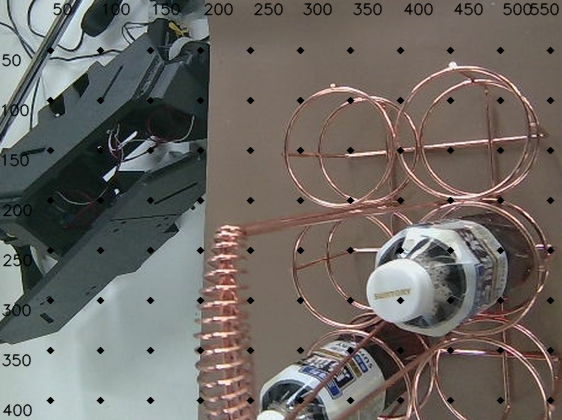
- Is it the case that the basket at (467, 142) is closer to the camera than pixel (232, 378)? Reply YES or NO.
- NO
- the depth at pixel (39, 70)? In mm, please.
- 796mm
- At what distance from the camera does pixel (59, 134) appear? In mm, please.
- 626mm
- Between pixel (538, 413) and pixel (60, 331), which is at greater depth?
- Pixel (60, 331)
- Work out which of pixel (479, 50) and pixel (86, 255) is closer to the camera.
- Pixel (479, 50)
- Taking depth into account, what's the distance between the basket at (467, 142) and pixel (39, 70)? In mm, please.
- 614mm
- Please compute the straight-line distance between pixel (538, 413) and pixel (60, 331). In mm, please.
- 689mm
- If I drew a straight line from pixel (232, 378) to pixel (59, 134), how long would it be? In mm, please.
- 501mm
